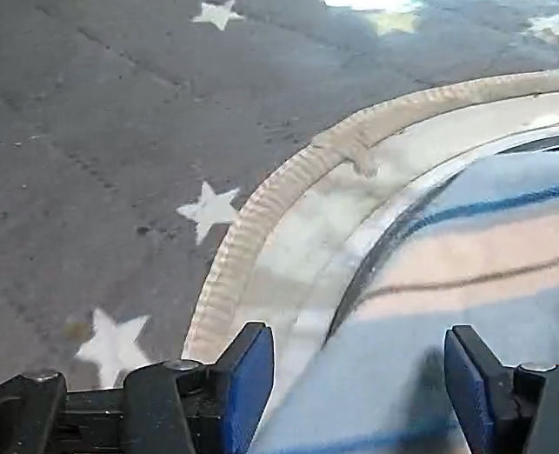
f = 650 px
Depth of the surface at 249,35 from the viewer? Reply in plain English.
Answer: About 28.9 cm.
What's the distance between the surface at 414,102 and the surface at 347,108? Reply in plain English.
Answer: Looks like 2.7 cm.
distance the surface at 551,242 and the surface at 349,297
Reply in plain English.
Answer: My estimate is 6.4 cm.
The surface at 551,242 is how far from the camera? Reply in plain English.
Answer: The depth is 18.0 cm.
